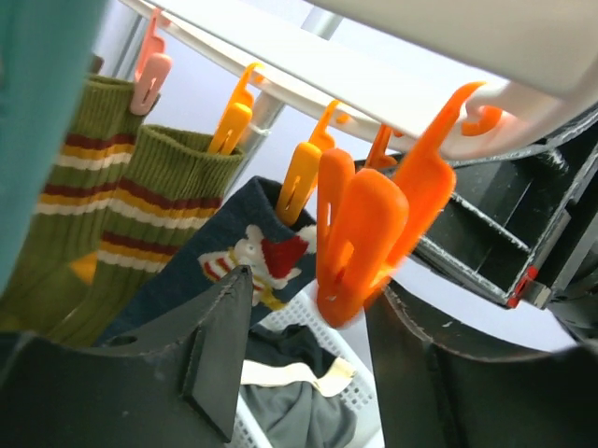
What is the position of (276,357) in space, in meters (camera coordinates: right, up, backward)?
(-0.033, -0.196, -0.537)

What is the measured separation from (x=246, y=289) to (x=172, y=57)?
0.670 meters

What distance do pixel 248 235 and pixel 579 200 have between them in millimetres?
148

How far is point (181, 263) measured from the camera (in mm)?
214

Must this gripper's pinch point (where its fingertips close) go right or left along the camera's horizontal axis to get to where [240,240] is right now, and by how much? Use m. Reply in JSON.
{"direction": "left", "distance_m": 0.032}

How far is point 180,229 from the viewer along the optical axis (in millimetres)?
245

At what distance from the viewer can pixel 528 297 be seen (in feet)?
0.431

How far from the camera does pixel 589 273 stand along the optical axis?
16.9 cm

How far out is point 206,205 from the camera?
0.245 meters

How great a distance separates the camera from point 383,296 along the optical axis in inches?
4.21

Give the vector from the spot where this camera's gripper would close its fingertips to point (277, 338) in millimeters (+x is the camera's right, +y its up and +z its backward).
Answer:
(-35, -161, -429)

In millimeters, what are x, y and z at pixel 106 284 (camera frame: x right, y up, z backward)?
(-143, -44, -269)

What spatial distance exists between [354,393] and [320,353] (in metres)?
0.082

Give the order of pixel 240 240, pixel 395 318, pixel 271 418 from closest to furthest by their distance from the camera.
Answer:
pixel 395 318
pixel 240 240
pixel 271 418

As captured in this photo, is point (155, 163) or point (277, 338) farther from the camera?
point (277, 338)

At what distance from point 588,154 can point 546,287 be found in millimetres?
51

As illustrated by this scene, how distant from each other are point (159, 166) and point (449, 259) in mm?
171

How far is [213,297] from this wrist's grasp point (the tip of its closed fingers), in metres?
0.051

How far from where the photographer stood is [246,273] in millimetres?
132

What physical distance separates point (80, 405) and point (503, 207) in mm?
142

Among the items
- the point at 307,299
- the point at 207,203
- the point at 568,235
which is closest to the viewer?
the point at 568,235

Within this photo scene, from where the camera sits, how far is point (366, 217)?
0.093 meters

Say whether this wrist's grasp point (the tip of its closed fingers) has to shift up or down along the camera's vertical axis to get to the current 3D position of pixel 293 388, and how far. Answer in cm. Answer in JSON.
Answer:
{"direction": "down", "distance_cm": 19.8}

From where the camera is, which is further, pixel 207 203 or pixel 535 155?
pixel 207 203

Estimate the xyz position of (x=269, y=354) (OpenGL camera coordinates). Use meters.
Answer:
(-0.043, -0.191, -0.535)

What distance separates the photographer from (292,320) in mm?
650

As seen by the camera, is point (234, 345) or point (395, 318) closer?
point (395, 318)
